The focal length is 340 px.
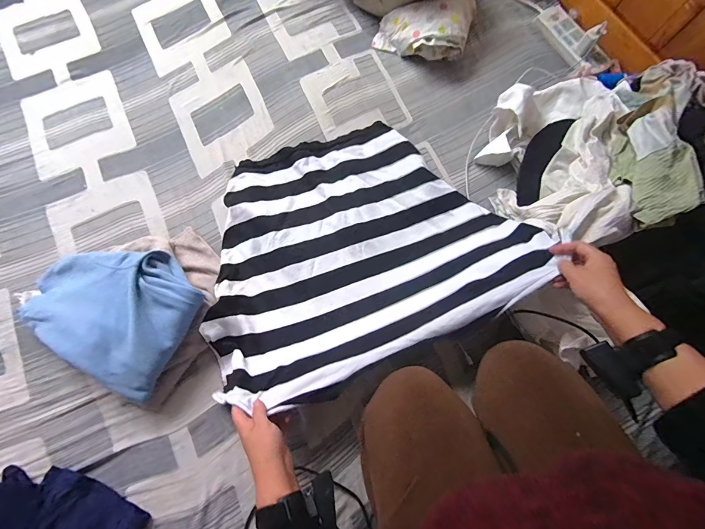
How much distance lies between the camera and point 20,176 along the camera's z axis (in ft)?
2.576

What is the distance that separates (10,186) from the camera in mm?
775

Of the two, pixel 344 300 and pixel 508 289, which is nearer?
pixel 508 289

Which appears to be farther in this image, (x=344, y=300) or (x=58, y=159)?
(x=58, y=159)

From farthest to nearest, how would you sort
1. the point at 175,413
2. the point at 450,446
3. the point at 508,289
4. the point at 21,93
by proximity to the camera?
the point at 21,93 > the point at 175,413 > the point at 508,289 > the point at 450,446

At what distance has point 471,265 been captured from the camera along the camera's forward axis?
0.649 meters

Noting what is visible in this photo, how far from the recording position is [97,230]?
0.742 m

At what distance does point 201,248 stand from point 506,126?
75.2 centimetres

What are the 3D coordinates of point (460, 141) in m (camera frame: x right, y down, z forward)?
(0.260, -0.295, 0.818)

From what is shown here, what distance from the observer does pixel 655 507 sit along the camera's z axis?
235mm

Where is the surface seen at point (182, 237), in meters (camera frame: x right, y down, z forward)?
(-0.364, -0.058, 0.730)

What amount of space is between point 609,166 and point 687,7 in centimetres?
43.0

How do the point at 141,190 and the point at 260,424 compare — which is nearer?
the point at 260,424

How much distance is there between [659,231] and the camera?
0.664 metres

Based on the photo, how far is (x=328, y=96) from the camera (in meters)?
0.850

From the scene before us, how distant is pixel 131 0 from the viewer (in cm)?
93.0

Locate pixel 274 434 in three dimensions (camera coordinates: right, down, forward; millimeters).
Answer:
(-115, 251, 502)

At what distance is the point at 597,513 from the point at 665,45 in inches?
43.69

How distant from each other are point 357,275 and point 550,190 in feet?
1.428

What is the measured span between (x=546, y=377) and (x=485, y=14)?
0.941 meters

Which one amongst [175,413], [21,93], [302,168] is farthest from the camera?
[21,93]

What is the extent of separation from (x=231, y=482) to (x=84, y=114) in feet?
2.955

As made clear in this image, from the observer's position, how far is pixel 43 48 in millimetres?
893
